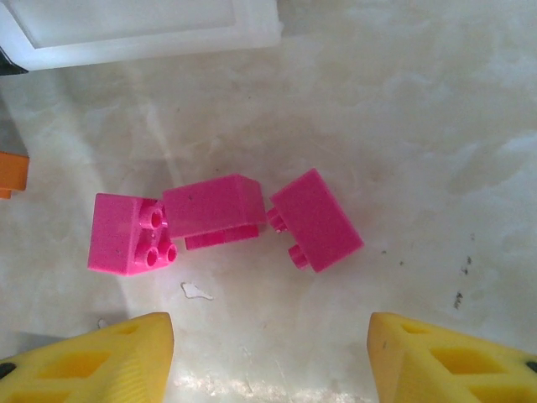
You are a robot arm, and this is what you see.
Which arrow key, left or right, moves a cursor on this image from the pink lego near (306,210) toward the magenta brick near (221,210)?
left
Which has fewer pixel columns between it and the image's left edge: the pink lego near (306,210) or the magenta brick near (221,210)?
the magenta brick
